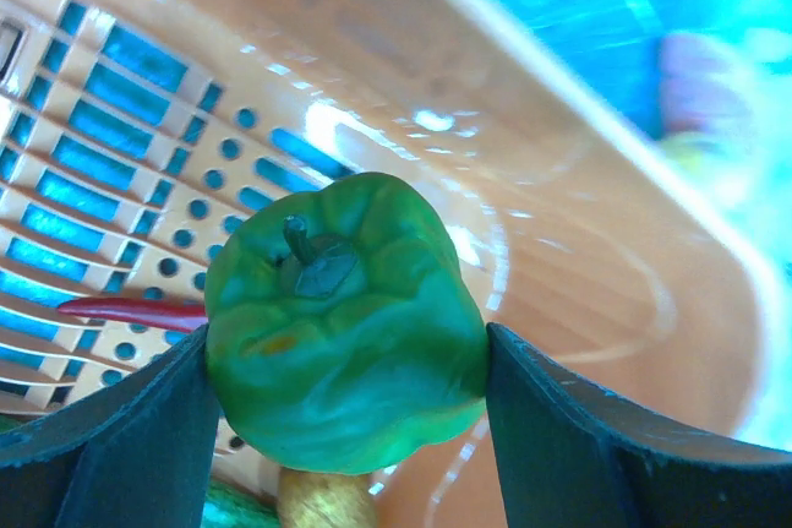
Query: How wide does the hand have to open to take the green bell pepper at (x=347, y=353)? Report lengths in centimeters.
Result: 6.2 cm
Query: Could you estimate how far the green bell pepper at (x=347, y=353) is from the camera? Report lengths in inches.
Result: 4.4 in
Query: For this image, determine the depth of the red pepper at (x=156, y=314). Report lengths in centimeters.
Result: 24.2 cm
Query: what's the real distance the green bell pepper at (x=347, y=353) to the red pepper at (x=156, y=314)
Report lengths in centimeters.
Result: 15.9 cm
